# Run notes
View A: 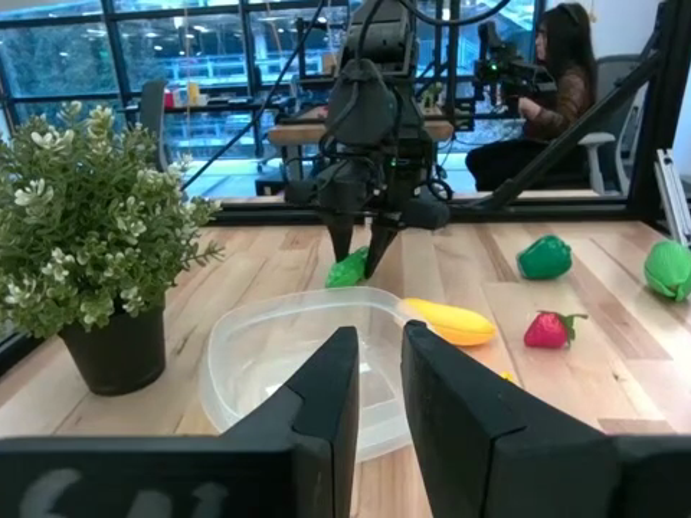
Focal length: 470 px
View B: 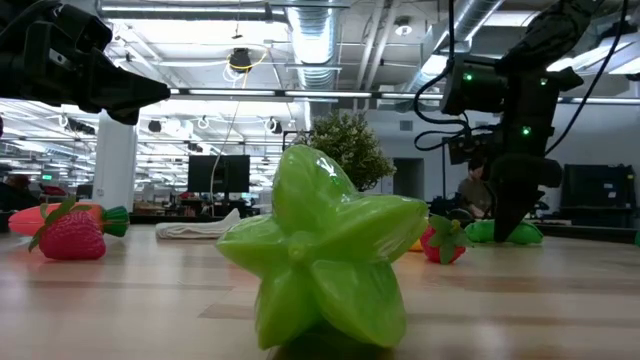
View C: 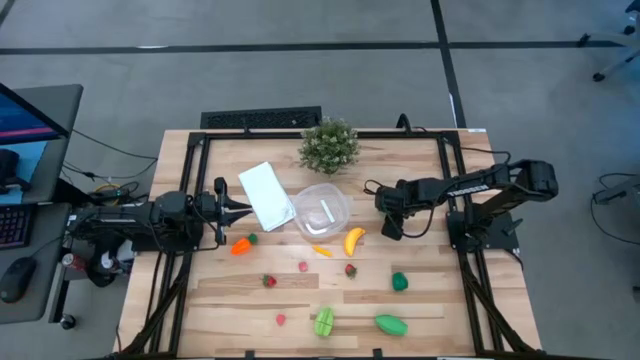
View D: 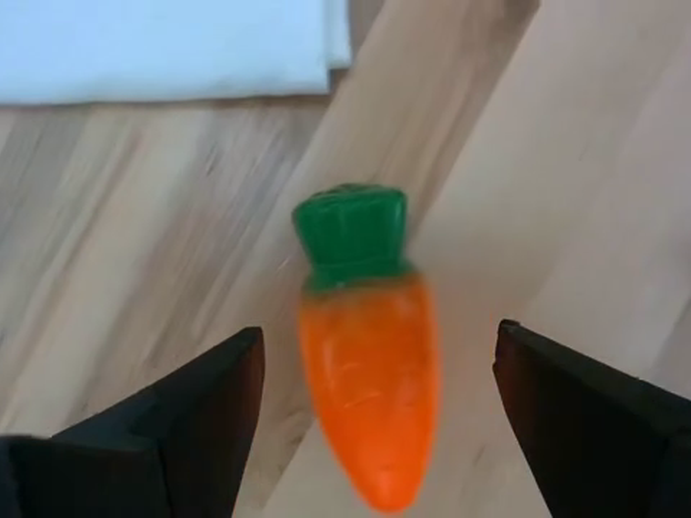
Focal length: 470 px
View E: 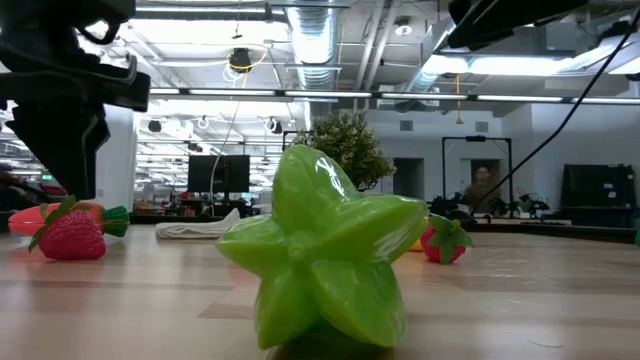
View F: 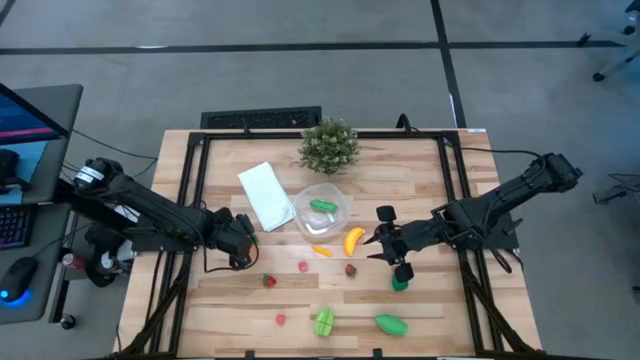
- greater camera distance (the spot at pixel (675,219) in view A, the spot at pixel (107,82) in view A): spot at pixel (107,82) in view A
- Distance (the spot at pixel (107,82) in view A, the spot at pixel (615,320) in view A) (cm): 390.4
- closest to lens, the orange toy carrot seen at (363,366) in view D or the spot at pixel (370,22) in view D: orange toy carrot seen at (363,366) in view D
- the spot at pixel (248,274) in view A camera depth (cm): 60.2
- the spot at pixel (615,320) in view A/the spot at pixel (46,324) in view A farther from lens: spot at pixel (615,320) in view A
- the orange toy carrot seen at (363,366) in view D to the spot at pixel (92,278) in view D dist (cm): 10.1
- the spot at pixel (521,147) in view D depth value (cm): 15.5
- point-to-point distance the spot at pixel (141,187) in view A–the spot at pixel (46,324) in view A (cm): 10.8
